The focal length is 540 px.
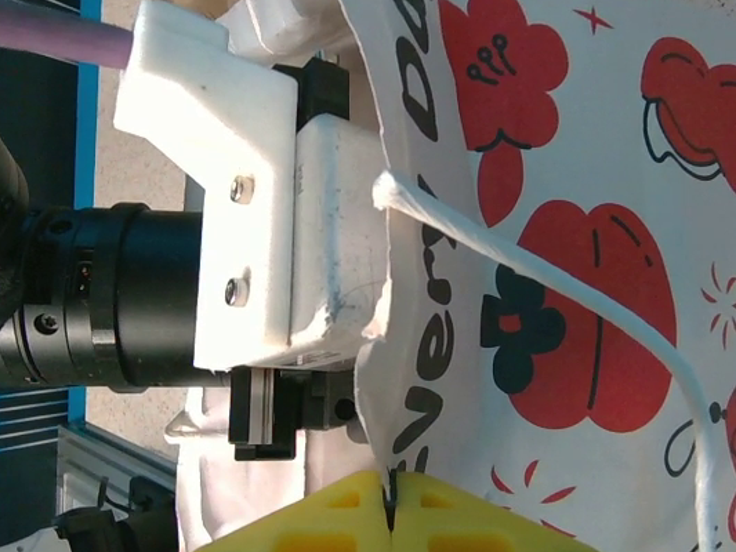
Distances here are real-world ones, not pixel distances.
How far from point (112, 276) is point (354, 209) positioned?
0.293 ft

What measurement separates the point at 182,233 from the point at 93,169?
0.682 metres

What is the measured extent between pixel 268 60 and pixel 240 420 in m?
0.092

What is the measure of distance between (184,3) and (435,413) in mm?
453

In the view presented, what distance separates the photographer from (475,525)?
0.069 m

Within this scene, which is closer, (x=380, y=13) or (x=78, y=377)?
(x=380, y=13)

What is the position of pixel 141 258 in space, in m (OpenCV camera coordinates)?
(-0.064, -0.005, 0.156)

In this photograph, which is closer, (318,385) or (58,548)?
(318,385)

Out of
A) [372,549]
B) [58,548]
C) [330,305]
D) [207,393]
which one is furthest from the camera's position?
[58,548]

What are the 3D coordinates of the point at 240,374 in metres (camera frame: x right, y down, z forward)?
(-0.034, 0.027, 0.145)

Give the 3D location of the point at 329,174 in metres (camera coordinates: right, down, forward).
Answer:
(-0.007, -0.018, 0.098)

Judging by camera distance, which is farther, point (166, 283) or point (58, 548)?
point (58, 548)

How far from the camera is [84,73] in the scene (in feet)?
2.543

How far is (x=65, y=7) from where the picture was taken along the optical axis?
0.773 meters

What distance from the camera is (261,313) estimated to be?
0.103 meters

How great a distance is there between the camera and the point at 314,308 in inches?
3.81

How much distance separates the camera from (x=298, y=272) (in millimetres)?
100

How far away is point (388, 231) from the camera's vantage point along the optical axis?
91 mm

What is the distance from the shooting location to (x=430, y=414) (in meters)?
0.105

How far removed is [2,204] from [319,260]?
0.090 meters

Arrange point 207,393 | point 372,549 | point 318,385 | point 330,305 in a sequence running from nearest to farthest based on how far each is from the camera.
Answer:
point 372,549 < point 330,305 < point 318,385 < point 207,393

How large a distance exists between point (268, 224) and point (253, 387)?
0.059 meters

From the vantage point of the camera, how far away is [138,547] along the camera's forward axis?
0.518m
